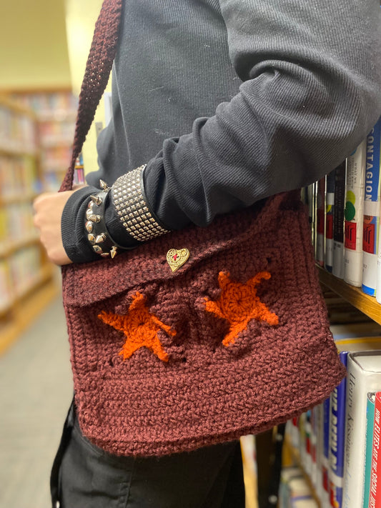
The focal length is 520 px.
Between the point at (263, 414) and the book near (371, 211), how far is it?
roughly 29.3 cm
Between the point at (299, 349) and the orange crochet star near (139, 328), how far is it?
roughly 21.4 cm
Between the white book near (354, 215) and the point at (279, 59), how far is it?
roughly 23.7 cm
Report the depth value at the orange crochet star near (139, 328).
roughly 70.3 cm
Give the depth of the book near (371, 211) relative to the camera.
roughly 66.7 cm
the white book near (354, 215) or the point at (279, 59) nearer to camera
the point at (279, 59)
